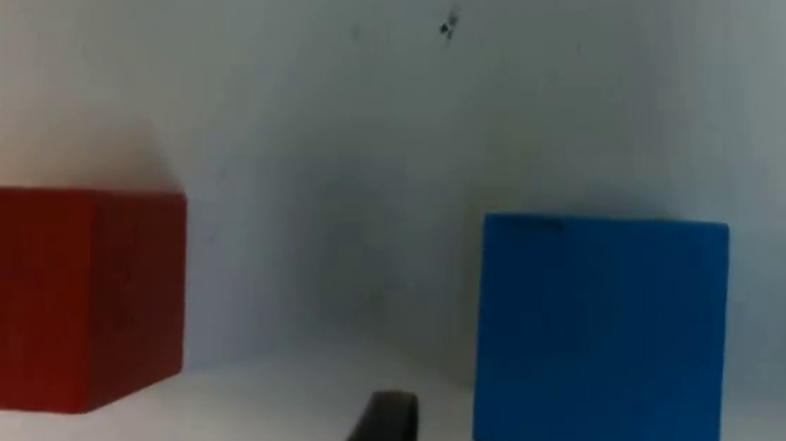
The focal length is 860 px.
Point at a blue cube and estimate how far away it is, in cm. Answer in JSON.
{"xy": [600, 336], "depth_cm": 17.6}
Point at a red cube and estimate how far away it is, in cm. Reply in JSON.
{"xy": [89, 297], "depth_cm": 18.8}
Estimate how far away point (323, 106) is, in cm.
23.4
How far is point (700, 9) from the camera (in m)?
0.22
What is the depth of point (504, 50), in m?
0.23
